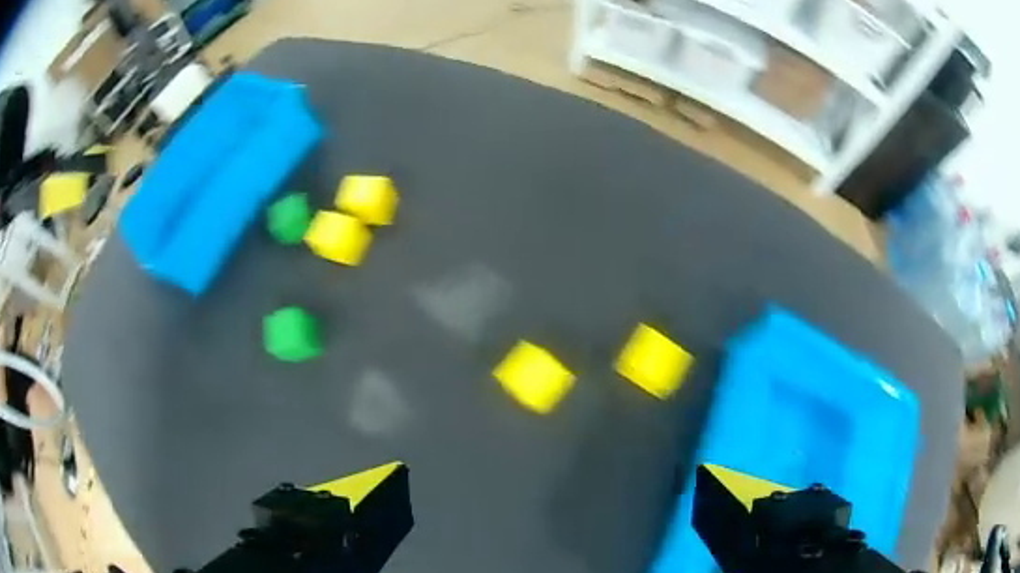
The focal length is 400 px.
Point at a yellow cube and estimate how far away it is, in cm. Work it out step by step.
Location: (530, 373)
Endpoints: (515, 398), (550, 357)
Size in the image = √((550 − 515)² + (398 − 357)²) = 54 px
True size ≈ 3.5 cm
Depth = focal length × true size ÷ size in the image = 400 × 3.5 ÷ 54 = 25.9 cm
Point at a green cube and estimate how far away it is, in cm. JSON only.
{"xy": [289, 330], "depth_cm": 23.8}
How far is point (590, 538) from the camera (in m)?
0.243
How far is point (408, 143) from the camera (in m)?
0.330
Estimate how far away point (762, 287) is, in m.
0.311
